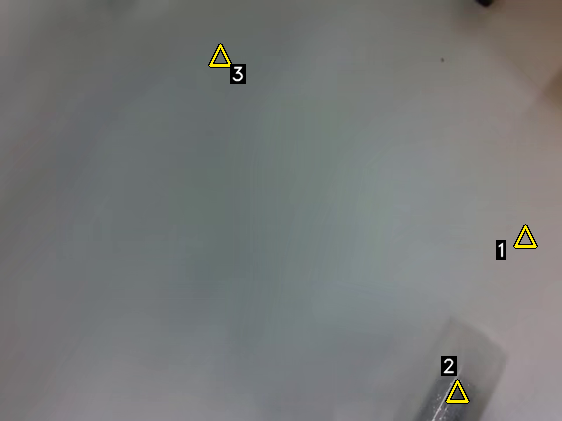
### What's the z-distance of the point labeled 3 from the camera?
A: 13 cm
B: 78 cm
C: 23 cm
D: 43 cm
C

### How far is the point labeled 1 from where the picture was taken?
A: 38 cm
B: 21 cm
B

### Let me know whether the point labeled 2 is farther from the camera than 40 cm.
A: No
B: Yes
A

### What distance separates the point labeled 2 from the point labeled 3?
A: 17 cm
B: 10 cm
A

